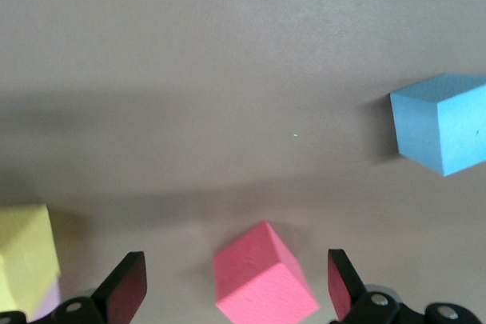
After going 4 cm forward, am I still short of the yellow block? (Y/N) Y
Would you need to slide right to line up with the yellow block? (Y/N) N
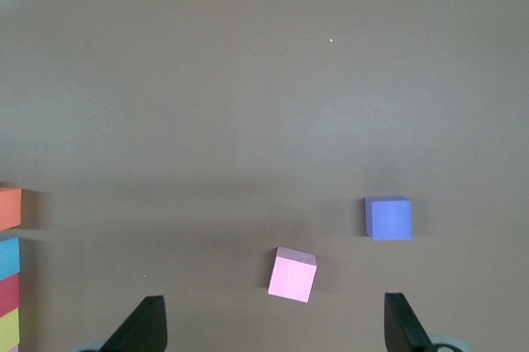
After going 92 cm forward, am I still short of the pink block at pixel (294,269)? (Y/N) N
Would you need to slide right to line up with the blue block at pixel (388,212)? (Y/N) Y
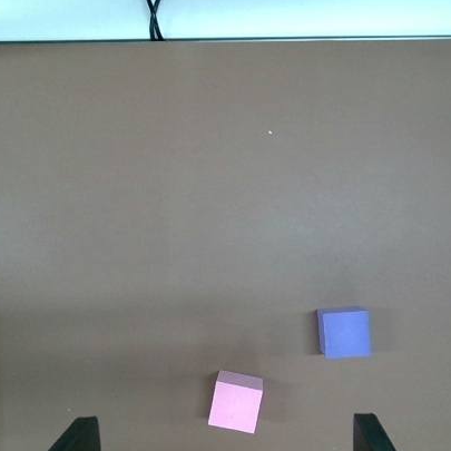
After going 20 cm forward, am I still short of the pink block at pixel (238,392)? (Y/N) Y
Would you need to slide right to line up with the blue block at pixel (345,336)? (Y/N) Y
